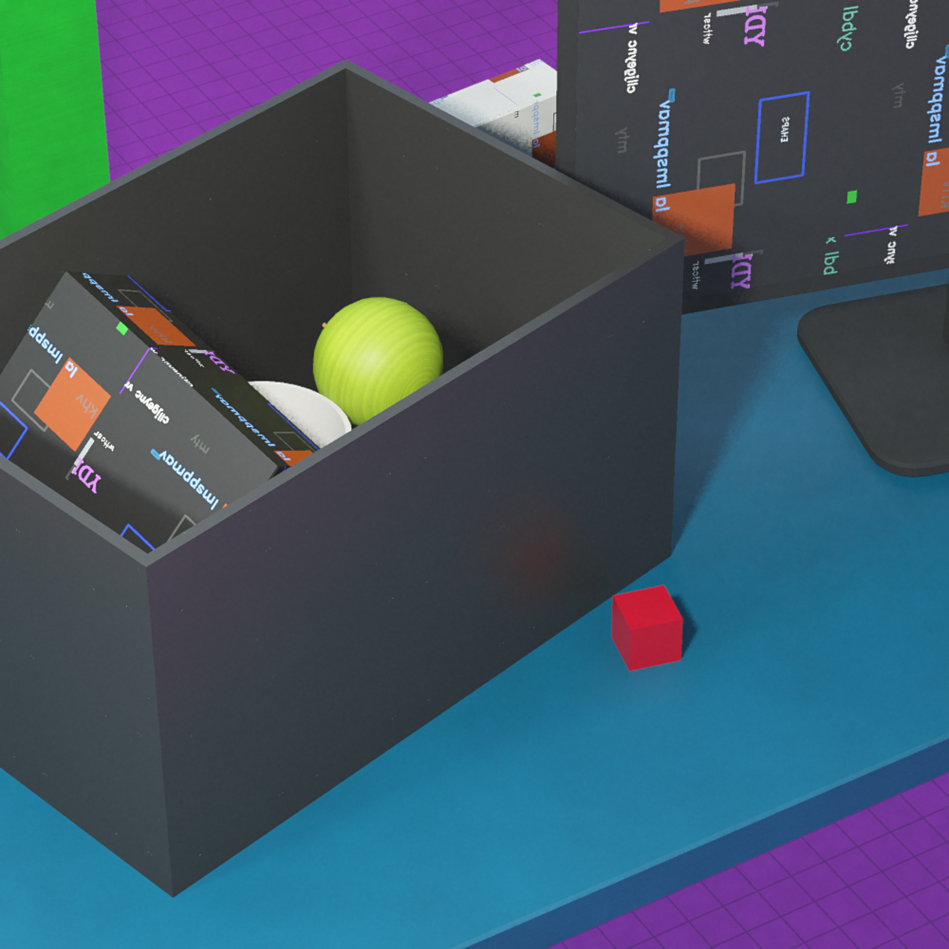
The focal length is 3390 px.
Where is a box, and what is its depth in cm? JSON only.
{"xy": [136, 413], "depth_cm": 169.1}
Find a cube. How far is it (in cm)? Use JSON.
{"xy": [646, 627], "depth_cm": 184.6}
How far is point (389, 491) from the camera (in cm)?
170.8
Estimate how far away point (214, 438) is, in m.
1.67
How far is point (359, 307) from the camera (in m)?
1.79
